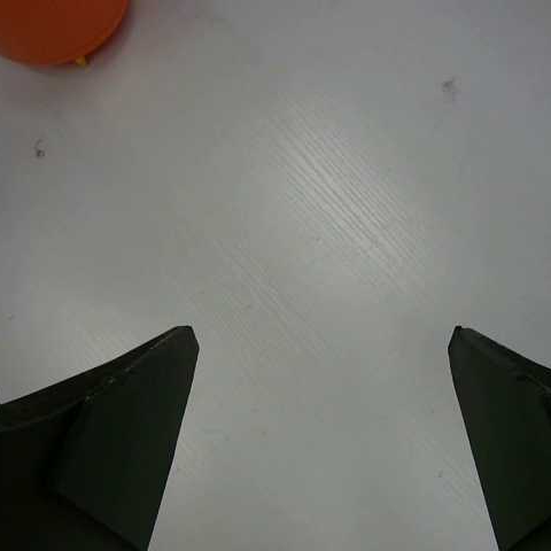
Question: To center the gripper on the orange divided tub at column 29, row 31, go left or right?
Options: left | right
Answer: left

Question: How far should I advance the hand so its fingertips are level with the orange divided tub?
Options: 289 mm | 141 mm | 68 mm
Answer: 289 mm

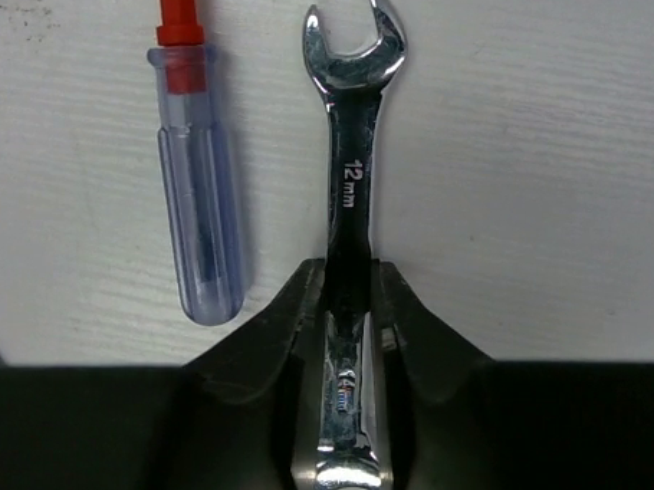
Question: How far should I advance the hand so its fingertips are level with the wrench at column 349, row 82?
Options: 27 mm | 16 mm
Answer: 27 mm

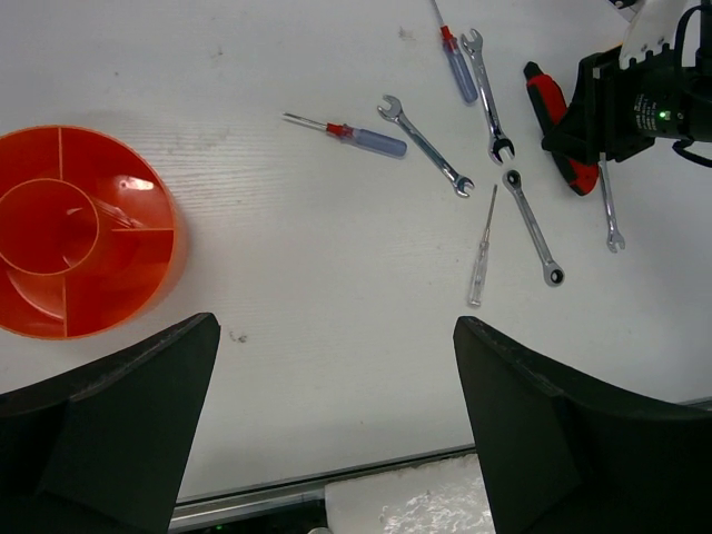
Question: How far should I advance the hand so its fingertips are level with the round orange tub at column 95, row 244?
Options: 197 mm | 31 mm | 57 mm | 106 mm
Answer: 106 mm

